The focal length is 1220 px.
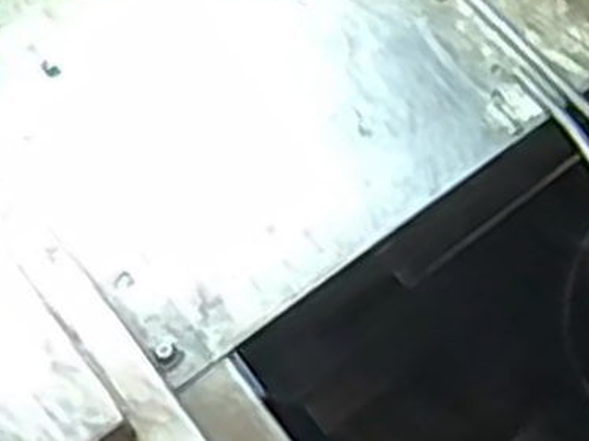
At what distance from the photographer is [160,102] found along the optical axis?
2.086ft

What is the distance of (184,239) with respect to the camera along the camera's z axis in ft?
1.967

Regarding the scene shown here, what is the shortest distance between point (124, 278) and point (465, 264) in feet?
1.108

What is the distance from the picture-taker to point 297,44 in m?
0.643

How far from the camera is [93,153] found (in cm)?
62.1

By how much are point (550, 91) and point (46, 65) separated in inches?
10.31

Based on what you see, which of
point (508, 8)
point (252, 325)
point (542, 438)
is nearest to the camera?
point (252, 325)

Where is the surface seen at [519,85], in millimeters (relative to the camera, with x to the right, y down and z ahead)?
(117, -70, 628)

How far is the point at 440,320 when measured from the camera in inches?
34.34

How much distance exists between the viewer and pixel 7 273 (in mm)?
516

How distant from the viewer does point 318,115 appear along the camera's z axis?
626 millimetres

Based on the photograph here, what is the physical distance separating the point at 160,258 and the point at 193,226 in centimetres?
2.2

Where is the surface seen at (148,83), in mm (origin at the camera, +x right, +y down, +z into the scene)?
(-75, -71, 641)

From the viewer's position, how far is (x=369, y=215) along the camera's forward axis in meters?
0.602

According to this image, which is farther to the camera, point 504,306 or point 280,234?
point 504,306

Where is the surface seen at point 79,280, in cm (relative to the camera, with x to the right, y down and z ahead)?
(-9.1, 2.5, 53.4)

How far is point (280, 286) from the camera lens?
0.591 meters

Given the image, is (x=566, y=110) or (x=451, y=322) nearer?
(x=566, y=110)

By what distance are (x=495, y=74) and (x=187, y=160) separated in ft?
0.542

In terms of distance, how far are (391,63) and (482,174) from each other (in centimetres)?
7.6

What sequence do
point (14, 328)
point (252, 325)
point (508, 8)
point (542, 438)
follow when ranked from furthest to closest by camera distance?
point (542, 438) > point (508, 8) > point (252, 325) > point (14, 328)

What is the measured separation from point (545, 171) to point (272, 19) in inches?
6.54

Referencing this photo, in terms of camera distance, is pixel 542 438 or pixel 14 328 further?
pixel 542 438
